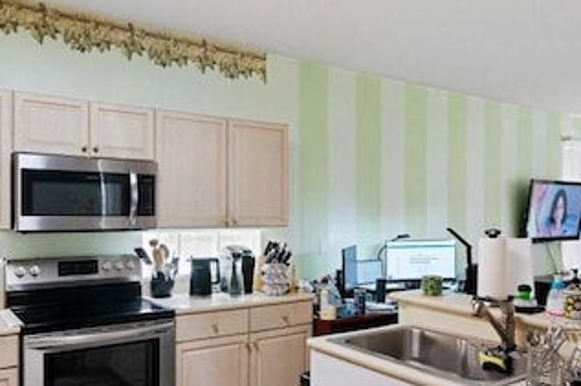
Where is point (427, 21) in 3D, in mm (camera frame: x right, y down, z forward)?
(827, -1019, 3094)

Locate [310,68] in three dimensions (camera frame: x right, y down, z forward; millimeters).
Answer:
(172, -966, 4110)

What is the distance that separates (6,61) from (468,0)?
100 inches

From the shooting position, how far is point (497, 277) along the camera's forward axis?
1.96 m

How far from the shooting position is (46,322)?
8.47ft

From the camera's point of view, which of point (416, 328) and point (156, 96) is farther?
point (156, 96)

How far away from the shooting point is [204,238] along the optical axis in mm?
3711

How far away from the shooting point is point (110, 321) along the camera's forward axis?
2.70 m

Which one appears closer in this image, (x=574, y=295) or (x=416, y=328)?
(x=574, y=295)

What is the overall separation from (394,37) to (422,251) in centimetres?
182

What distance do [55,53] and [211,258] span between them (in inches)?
61.5

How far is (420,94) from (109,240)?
2966 millimetres

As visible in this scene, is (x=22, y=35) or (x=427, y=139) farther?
(x=427, y=139)

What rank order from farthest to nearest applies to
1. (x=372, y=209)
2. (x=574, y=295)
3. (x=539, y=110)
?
(x=539, y=110) → (x=372, y=209) → (x=574, y=295)

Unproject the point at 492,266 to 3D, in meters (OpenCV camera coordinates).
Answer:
(0.79, 0.29, 1.97)

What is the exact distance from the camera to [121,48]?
3363 millimetres

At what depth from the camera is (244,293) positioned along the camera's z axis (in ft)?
11.5

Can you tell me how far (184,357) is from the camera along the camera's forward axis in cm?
297

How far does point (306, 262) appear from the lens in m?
4.00

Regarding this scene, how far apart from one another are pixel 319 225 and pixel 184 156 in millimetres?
1272

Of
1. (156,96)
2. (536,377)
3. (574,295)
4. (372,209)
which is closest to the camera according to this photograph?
(536,377)

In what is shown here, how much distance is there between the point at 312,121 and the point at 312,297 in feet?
4.58

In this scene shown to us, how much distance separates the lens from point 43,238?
307 centimetres
